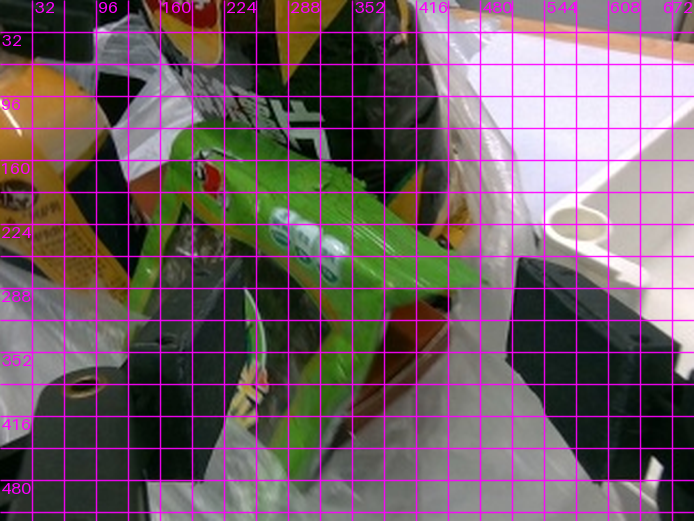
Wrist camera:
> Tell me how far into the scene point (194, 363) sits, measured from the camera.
Point (194, 363) sits about 70 mm away.
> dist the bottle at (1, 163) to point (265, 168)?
Looks like 75 mm.
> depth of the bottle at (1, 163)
Roughly 132 mm.
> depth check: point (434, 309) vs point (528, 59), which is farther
It's point (528, 59).
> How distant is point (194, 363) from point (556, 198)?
250 mm or so.
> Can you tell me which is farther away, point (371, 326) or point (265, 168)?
Point (265, 168) is farther.
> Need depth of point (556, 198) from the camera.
Roughly 269 mm from the viewpoint.
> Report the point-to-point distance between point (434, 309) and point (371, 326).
Roughly 54 mm.
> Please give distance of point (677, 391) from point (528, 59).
I get 396 mm.
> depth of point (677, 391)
70 mm, roughly.
